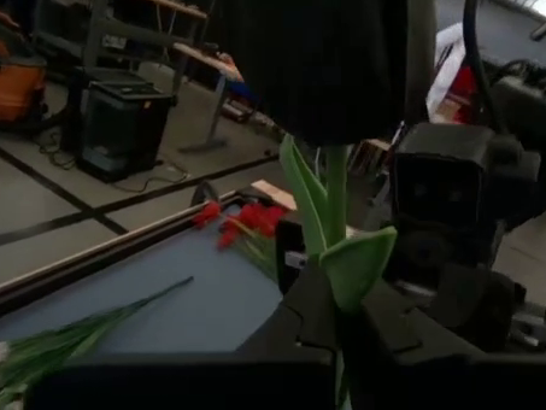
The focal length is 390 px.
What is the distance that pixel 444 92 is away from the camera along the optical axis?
2.301 metres

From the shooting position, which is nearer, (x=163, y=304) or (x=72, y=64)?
(x=163, y=304)

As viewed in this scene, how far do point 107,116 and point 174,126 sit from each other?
54.43 inches

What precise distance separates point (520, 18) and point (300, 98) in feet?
16.514

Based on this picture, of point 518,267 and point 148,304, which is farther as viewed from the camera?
point 518,267

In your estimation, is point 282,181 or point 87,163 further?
point 282,181

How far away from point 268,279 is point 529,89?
1.477 feet

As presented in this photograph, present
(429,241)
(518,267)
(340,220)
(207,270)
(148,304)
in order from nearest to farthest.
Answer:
1. (340,220)
2. (429,241)
3. (148,304)
4. (207,270)
5. (518,267)

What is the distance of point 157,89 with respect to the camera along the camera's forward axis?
256.1 cm

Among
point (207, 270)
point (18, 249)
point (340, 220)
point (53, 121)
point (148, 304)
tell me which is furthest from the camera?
point (53, 121)

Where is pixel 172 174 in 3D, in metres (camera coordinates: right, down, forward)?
(-0.698, -0.215, 2.816)

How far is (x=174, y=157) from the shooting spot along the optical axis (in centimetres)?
307.2

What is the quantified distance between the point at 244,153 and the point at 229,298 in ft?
10.570

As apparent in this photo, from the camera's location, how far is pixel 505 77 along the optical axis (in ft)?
0.738

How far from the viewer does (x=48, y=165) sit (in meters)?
2.374

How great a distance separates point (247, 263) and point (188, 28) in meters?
3.847

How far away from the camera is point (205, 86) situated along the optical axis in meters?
5.093

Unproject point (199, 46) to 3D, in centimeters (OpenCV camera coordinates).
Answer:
(-59.7, -129.9, 326.3)

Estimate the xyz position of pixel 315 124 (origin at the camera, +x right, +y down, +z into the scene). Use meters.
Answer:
(0.009, -0.016, 0.078)

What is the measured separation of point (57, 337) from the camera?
36.3cm

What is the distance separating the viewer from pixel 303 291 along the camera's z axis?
8.1 cm

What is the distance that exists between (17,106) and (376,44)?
2953 millimetres

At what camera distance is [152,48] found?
149.48 inches
